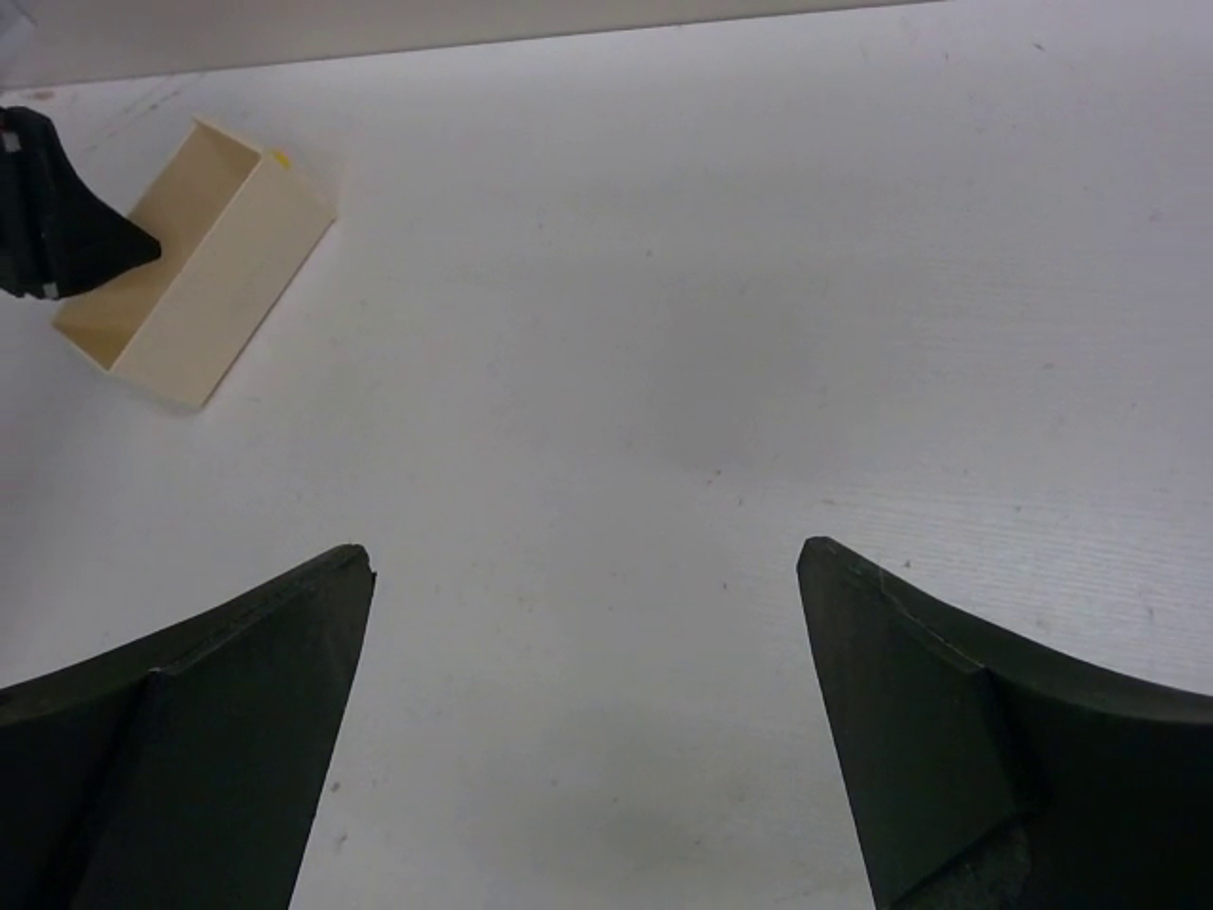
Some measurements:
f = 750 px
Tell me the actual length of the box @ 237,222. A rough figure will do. Estimated 7 inches.
